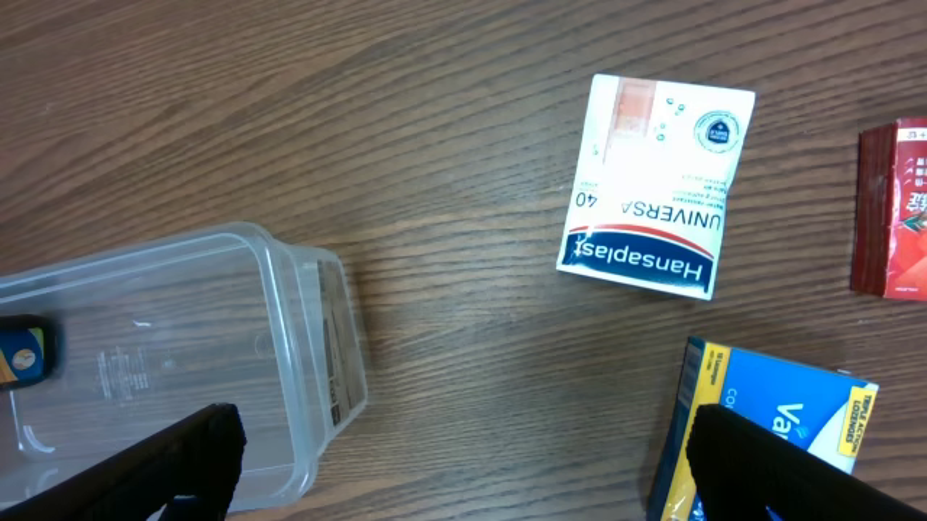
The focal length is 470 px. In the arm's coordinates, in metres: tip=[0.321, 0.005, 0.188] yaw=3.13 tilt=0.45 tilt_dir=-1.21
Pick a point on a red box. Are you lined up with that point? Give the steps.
Red box: pixel (890, 252)
Going straight down, the gripper lands at: (517, 311)
Offset right in the image ≈ 0.183 m
Offset up in the image ≈ 0.036 m
Image right, in the arm's axes = (cos(yaw), sin(yaw)) = (cos(3.13), sin(3.13)) = (-1.000, 0.012)
Image up, in the arm's axes = (-sin(yaw), cos(yaw)) = (-0.012, -1.000)
Move = offset right * image right + offset up * image up = 0.183 * (-1.000, 0.012) + 0.036 * (-0.012, -1.000) = (-0.183, -0.034) m
Target = tip + move = (0.321, 0.005) + (-0.183, -0.034) = (0.138, -0.029) m
Distance to move = sqrt((-0.183)^2 + (-0.034)^2) = 0.186 m
Lined up (within 0.02 m)? 0.186 >= 0.02, so no
